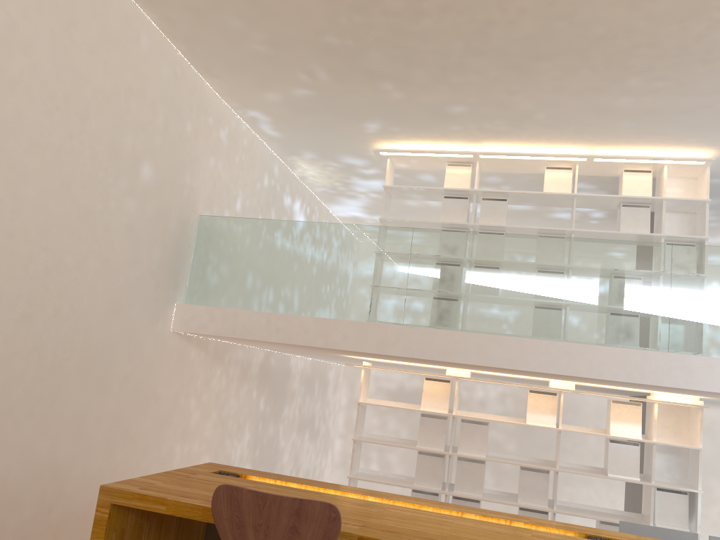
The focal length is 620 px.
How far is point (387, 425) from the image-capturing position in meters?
9.70

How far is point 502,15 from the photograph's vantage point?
3.89 m

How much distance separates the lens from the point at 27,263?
348 centimetres

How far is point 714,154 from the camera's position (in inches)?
210

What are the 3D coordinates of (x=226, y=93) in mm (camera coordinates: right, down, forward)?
(-1152, -1514, 5360)

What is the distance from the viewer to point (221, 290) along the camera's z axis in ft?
16.6

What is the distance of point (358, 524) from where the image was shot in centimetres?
191

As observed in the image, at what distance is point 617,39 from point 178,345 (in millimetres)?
3915

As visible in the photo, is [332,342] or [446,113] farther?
[446,113]

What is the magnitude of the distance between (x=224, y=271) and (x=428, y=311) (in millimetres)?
1697

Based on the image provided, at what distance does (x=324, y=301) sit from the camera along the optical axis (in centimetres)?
482

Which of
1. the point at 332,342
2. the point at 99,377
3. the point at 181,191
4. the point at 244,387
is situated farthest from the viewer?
the point at 244,387

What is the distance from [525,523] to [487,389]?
24.3 feet

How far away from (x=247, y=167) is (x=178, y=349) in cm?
195

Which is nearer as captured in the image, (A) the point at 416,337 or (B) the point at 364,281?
(A) the point at 416,337

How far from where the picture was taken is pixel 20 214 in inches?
134

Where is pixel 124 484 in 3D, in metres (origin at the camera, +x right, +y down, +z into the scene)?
(-0.77, 0.71, 2.05)

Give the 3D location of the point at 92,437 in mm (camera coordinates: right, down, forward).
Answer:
(-1772, 1111, 4130)

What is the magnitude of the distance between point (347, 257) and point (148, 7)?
88.5 inches

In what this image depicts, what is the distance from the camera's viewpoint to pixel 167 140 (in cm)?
471

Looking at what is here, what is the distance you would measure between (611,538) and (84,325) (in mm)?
3237

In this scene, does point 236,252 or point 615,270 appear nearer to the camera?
point 615,270

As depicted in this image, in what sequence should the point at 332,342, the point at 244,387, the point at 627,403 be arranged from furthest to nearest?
the point at 244,387 → the point at 627,403 → the point at 332,342
